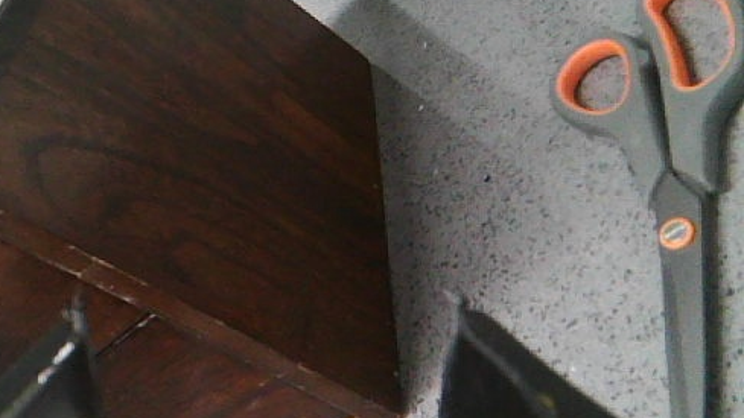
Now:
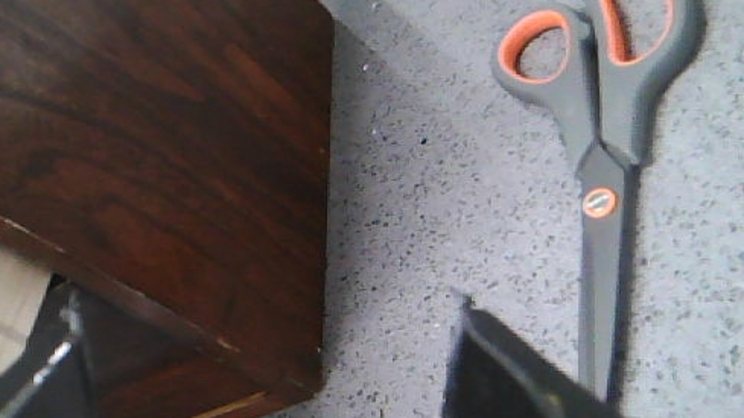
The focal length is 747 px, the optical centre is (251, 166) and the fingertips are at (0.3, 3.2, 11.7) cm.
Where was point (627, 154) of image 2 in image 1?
[701, 181]
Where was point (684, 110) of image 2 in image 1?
out of view
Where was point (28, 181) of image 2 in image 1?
[109, 223]
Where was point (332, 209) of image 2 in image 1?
[399, 251]
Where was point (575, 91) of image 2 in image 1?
[640, 120]
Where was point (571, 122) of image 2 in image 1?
[638, 151]
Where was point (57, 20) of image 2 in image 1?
[119, 78]
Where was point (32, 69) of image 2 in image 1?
[103, 122]
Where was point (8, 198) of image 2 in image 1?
[93, 238]
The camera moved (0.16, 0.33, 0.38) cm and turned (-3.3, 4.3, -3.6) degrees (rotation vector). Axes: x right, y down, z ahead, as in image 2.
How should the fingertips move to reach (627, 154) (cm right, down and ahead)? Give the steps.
Same point in image 1: (701, 181)
Lens distortion: small
Corrected for the turn = (701, 181) rotated by (3.3, -4.3, 3.6) degrees = (627, 164)
Parallax in y = 164 - 154 = 10 px
Pixels from centre = 164 - 166 = -2 px
Depth = (focal length * move down - pixels from centre * move ahead) / parallax = (747 * 0.33 - (-2) * 0.38) / 10 = (246.51 - (-0.76)) / 10 = 247.27 / 10 = 24.7 cm
Right of the camera ≈ 12.3 cm
Down from the camera ≈ -0.4 cm
Offset = (right, down, depth) - fingertips = (12.3, -0.4, 24.7) - (0.3, 3.2, 11.7) = (12.0, -3.6, 13.0) cm
Would closing now pinch that exact spot? no
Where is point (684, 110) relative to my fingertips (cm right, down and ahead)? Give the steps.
Same point in image 1: out of view, so can't triangulate
Depth by eye ≈ 25.3 cm
Right of the camera ≈ 14.5 cm
Down from the camera ≈ -1.9 cm
Offset = (right, down, depth) - fingertips = (14.5, -1.9, 25.3) - (0.3, 3.2, 11.7) = (14.2, -5.1, 13.6) cm
Would closing now pinch that exact spot? no
